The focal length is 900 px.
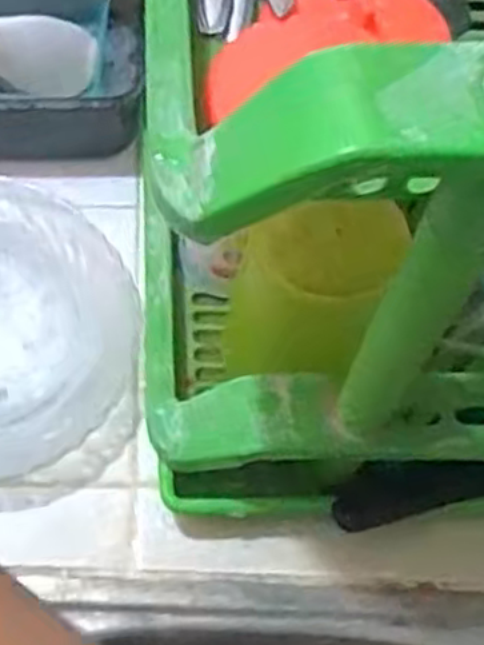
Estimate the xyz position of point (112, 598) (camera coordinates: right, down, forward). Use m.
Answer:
(-0.073, 0.153, 0.506)

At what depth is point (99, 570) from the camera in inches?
20.04

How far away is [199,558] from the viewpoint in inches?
20.40

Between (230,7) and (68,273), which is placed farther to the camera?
(68,273)

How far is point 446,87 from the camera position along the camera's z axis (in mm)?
251

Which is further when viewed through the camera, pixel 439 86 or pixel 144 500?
pixel 144 500

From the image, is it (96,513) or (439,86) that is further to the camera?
(96,513)

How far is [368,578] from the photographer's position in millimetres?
524

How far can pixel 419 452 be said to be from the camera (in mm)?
460

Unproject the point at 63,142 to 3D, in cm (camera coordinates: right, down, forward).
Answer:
(-13.0, -13.1, 63.8)

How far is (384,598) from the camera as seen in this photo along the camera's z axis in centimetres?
52.2

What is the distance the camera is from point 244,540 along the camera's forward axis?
1.724ft

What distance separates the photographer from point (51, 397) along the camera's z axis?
52.5 cm

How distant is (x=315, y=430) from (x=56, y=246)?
0.701ft

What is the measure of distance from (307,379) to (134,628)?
0.172 metres

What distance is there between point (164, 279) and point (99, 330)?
5.0 cm

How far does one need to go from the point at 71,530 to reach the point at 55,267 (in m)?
0.161

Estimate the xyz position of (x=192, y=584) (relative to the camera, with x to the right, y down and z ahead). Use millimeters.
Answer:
(-29, 145, 513)

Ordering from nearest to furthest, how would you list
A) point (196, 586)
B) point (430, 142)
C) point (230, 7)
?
point (430, 142)
point (230, 7)
point (196, 586)

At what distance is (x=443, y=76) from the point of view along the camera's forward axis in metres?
0.252

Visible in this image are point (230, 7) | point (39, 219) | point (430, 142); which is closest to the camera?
point (430, 142)

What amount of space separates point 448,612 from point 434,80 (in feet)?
1.174

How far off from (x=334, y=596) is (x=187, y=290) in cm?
20.2
